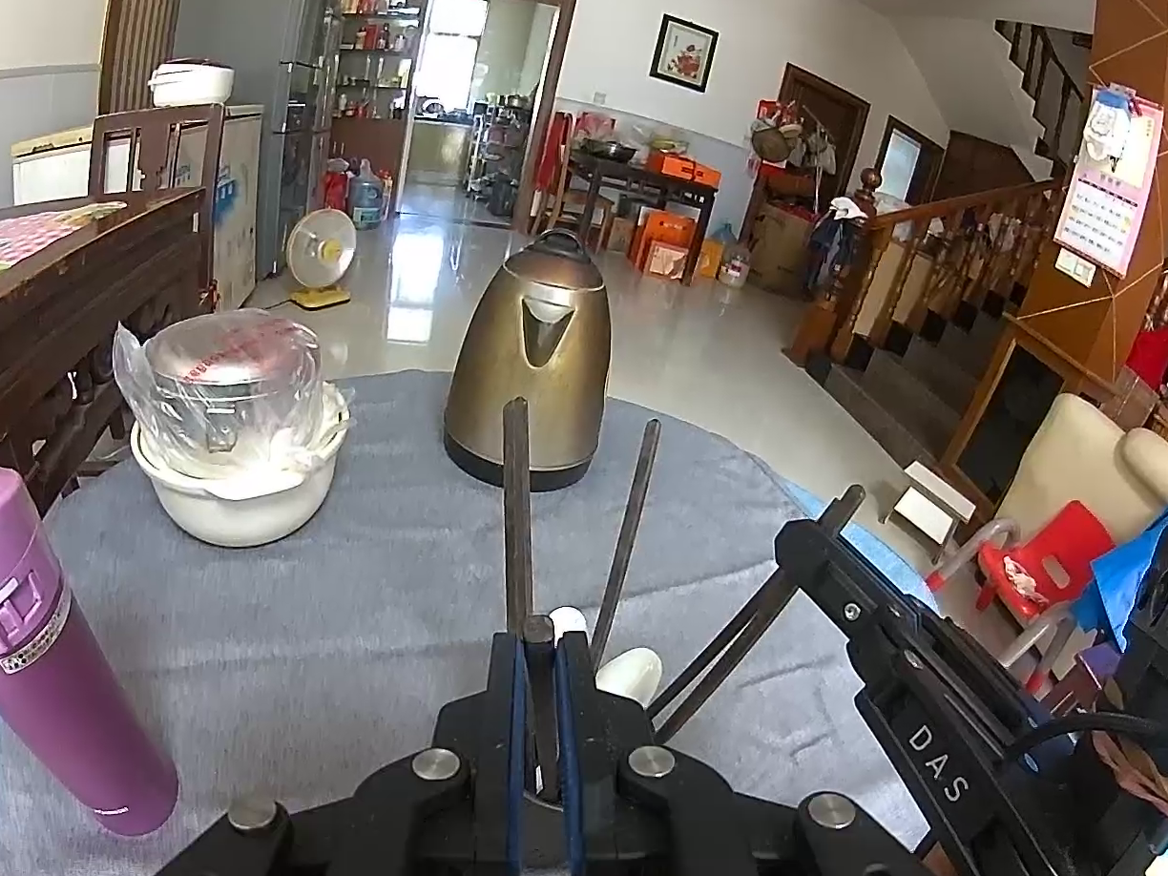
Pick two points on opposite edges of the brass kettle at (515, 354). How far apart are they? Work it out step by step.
Actual size ≈ 13.6 cm
Edges: (462, 345), (608, 370)
Size in the image = √((608 - 462)² + (370 - 345)²) = 148 px
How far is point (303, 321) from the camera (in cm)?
227.6
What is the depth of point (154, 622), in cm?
35.5
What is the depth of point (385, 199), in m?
3.711
